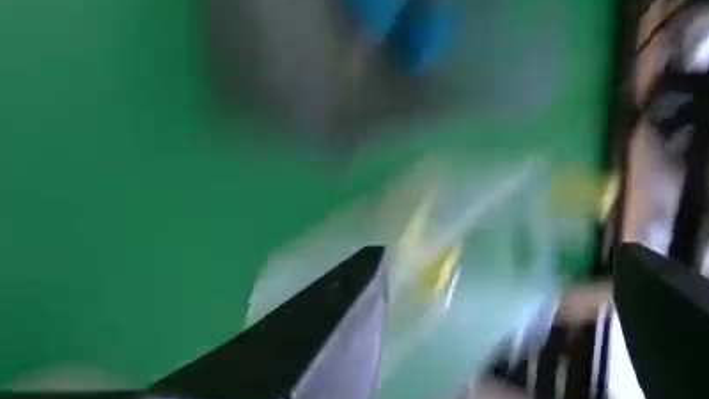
- Work out how far the surface at (513, 311) is from the camera's viewpoint.
- Looking through the camera, the surface at (513, 311) is about 555 millimetres away.
- Tell me how far into the scene the surface at (592, 392) sits, measured from the camera.
- In camera coordinates, the surface at (592, 392) has a depth of 738 millimetres.
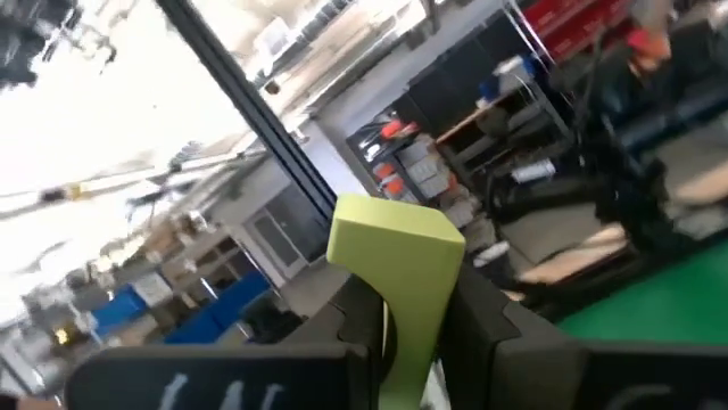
- Work out how far the surface at (355, 104) is from the camera's viewpoint.
- Looking through the camera, the surface at (355, 104) is about 4613 millimetres away.
- Tell me how far into the scene the surface at (528, 99) sits, measured from the camera.
- In camera coordinates, the surface at (528, 99) has a depth of 3512 millimetres.
